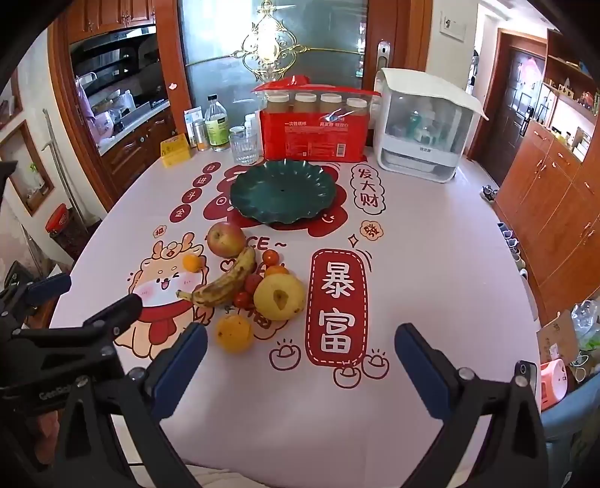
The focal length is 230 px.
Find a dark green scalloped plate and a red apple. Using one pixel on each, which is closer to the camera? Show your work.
Dark green scalloped plate: at (283, 192), depth ≈ 50.8 cm
Red apple: at (226, 238), depth ≈ 36.6 cm
Comparison: 36.6 < 50.8
Closer: red apple
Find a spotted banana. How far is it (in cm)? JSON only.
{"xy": [225, 283], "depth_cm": 32.4}
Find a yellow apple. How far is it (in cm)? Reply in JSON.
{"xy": [279, 297], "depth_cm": 30.4}
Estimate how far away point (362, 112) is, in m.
0.49
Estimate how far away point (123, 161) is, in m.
1.11
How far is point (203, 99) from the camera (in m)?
0.62
